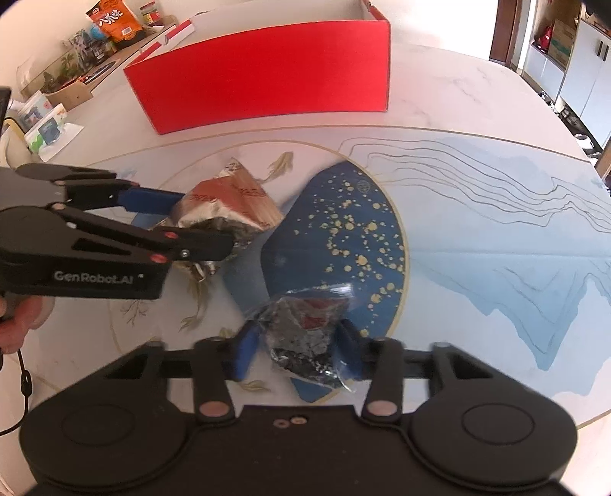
Query: The dark packet at pixel (306, 335) and pixel (388, 467): distance (mm)?
Result: 95 millimeters
Query: how far away is the table at pixel (477, 115) from the camera in this shot
Give it in mm.
Result: 261 millimeters
Query: How far back from the lens is pixel (388, 467) (mm)?
Result: 39 millimeters
Query: Which is at a greater distance from the camera, pixel (269, 127) or the dark packet at pixel (306, 335)?
Result: pixel (269, 127)
Query: Tell me the distance between the camera and pixel (330, 219). Give it in mm.
Result: 213 millimeters
Query: Could you estimate how far pixel (272, 71) is from the camera (mm)?
Result: 235 millimeters
Query: dist the table at pixel (477, 115) to pixel (330, 219) (mm)?
Result: 247 millimeters
Query: Estimate the true distance between pixel (348, 475) and pixel (272, 71). Give it in mm.
Result: 301 millimeters
